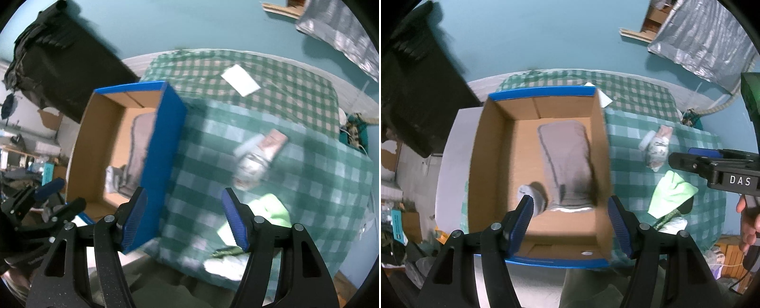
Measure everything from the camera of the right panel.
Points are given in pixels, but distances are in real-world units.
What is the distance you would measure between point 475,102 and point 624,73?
1.114m

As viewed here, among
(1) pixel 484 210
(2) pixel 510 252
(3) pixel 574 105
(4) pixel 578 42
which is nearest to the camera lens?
(2) pixel 510 252

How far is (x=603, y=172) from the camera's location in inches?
9.10

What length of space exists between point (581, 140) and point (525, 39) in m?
0.676

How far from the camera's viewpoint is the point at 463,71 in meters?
0.649

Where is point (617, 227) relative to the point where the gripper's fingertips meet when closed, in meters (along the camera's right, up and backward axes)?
(0.033, -0.012, 0.043)

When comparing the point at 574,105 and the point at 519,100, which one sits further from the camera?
the point at 574,105

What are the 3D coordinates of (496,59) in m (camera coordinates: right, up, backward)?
(-0.435, 0.593, -0.630)

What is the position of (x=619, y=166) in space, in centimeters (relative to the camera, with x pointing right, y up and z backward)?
(11.3, -1.5, -31.6)

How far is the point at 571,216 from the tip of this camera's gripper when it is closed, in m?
0.174

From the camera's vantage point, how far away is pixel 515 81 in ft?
2.525

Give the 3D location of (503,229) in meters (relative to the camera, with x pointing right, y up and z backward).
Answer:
(-0.039, -0.042, -0.073)

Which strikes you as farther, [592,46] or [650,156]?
[592,46]

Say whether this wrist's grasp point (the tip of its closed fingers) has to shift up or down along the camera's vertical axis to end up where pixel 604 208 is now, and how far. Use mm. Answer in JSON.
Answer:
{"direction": "down", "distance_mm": 44}

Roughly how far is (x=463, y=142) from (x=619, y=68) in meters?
0.886

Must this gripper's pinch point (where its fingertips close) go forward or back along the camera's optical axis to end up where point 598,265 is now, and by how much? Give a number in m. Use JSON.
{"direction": "forward", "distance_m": 0.031}

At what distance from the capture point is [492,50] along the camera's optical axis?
0.560 meters

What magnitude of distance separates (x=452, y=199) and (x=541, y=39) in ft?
2.578

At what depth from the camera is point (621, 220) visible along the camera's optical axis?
0.085m

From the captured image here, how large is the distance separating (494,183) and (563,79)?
741 mm

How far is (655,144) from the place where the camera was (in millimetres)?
289

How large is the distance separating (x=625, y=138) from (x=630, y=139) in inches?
0.55

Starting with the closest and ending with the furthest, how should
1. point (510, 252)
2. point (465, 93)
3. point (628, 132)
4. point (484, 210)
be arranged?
point (510, 252), point (484, 210), point (628, 132), point (465, 93)

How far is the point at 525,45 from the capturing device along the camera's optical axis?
57.2 cm

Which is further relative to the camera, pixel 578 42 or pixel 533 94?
pixel 578 42

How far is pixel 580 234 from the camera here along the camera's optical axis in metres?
0.273

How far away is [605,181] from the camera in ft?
0.729
